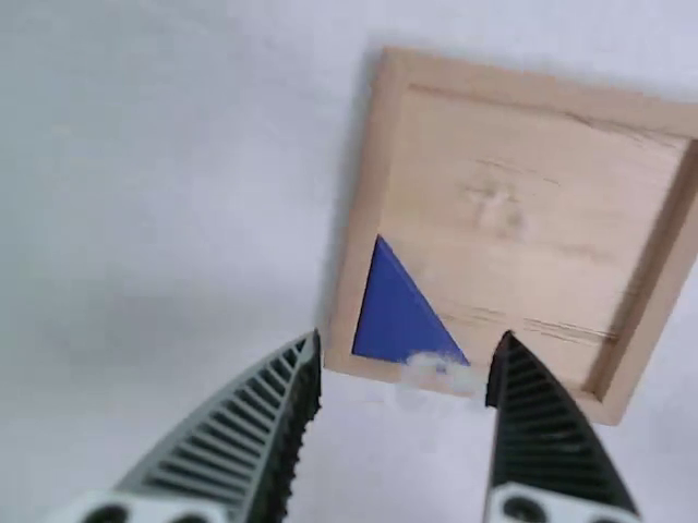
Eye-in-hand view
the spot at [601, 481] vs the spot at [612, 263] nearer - The spot at [601, 481]
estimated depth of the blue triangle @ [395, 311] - 18.1 cm
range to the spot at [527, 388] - 10.3 cm
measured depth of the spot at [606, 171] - 16.6 cm
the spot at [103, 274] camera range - 18.8 cm
